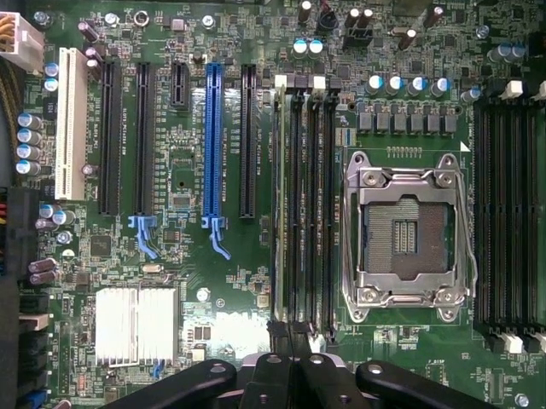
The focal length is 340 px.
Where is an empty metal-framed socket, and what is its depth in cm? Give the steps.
Location: (409, 233)
Edges: (409, 169), (409, 307)
Size in the image = 307 - 169 = 138 px
Physical size ≈ 8.3 cm
Depth = focal length × physical size / size in the image = 340 × 8.3 / 138 = 20.4 cm
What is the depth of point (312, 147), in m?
0.204
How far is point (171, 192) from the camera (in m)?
0.203
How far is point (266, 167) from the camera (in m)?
0.204
